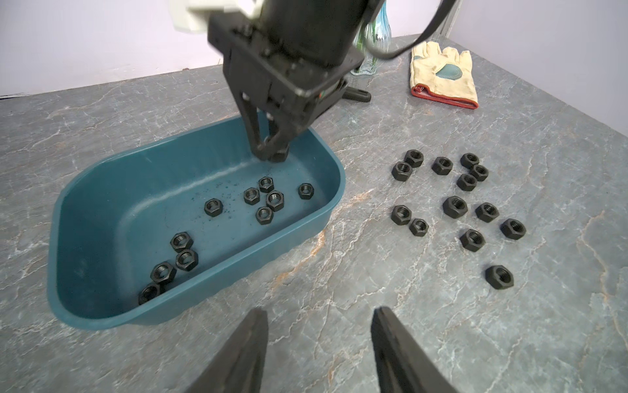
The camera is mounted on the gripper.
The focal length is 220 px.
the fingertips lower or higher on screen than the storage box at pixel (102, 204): Lower.
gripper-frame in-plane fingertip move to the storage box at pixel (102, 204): Left: 222 millimetres / down: 25 millimetres.
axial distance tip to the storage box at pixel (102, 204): 137 millimetres.
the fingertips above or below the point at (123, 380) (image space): Above.
